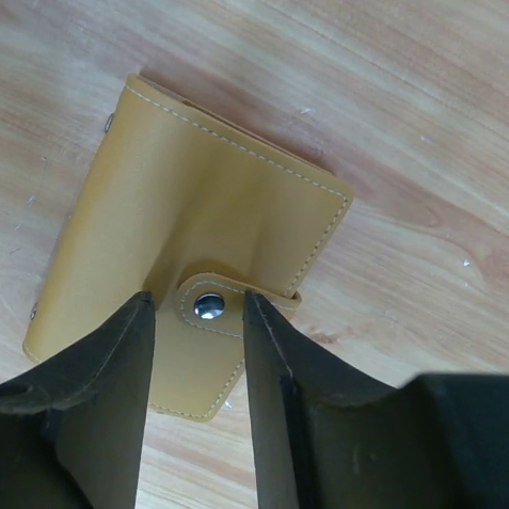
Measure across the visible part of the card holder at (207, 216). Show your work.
True size ≈ 8.2 cm
Opposite edges: (72, 212), (296, 307)
Apparent size = sqrt((296 - 72)^2 + (307 - 212)^2) = 243 px
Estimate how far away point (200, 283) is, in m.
0.14
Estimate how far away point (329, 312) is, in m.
0.17
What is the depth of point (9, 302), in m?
0.17
